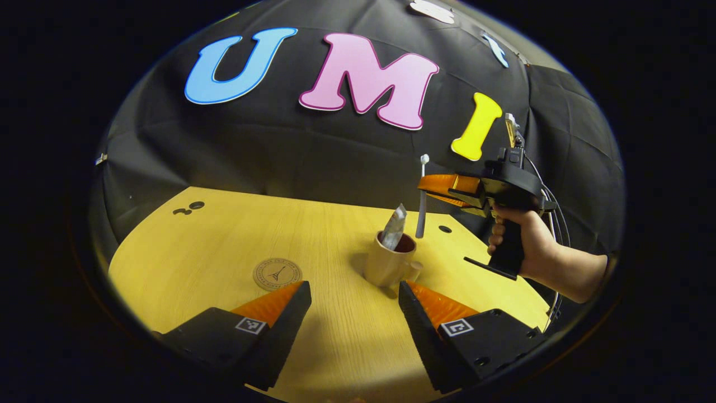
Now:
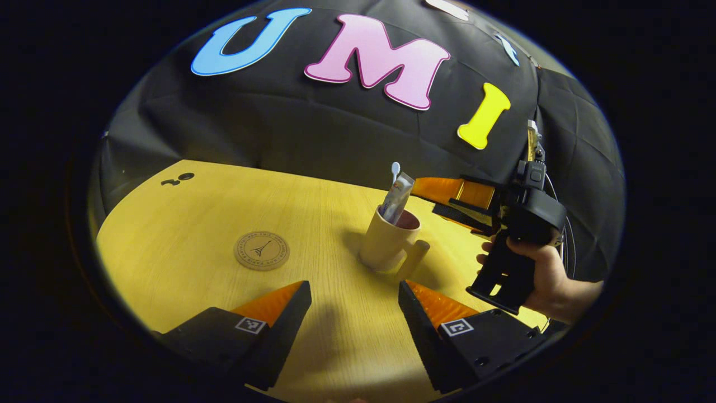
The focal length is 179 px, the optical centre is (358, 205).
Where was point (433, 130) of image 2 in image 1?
[428, 147]
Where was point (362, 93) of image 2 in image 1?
[357, 119]
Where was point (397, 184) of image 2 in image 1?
[395, 215]
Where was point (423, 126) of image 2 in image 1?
[418, 146]
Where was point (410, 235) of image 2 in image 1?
[408, 257]
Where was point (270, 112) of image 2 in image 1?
[271, 141]
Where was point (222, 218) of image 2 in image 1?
[238, 246]
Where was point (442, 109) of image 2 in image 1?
[434, 126]
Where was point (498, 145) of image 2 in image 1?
[493, 154]
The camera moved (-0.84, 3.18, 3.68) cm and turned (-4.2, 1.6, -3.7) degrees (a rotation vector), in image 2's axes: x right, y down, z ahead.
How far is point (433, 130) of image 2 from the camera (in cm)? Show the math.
Match in image 1: (428, 147)
Lens distortion: too large to triangulate
Estimated depth ≈ 48.1 cm
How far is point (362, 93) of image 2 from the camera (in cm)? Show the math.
Match in image 1: (357, 119)
Lens distortion: too large to triangulate
Estimated depth ≈ 38.8 cm
